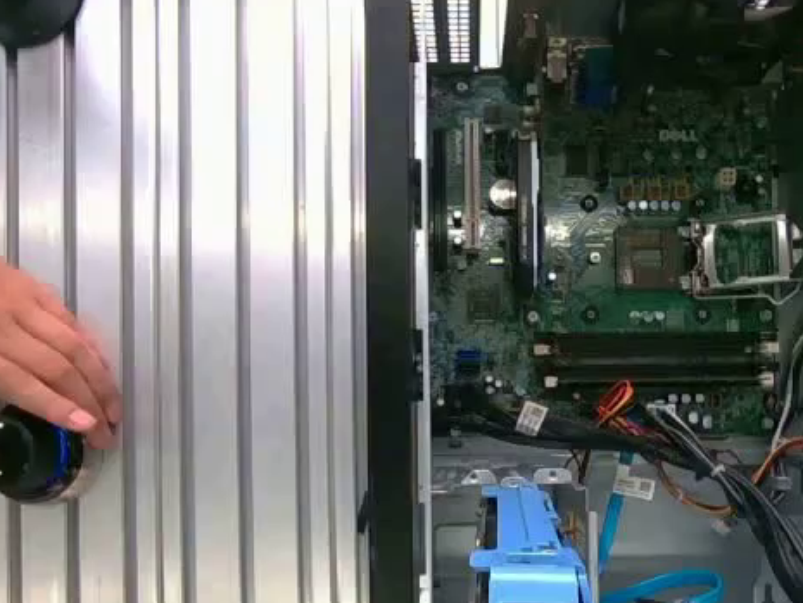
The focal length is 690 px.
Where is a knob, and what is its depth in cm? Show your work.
Position in the image: (14, 462)
Endpoints: (7, 497), (40, 419)
Size in the image = sqrt((40 - 7)**2 + (497 - 419)**2) = 85 px
Actual size ~ 5.3 cm
Depth = focal length * actual size / size in the image = 690 * 5.3 / 85 = 43.0 cm
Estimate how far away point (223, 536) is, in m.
0.469
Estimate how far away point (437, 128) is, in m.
0.454
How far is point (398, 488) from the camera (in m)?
0.297
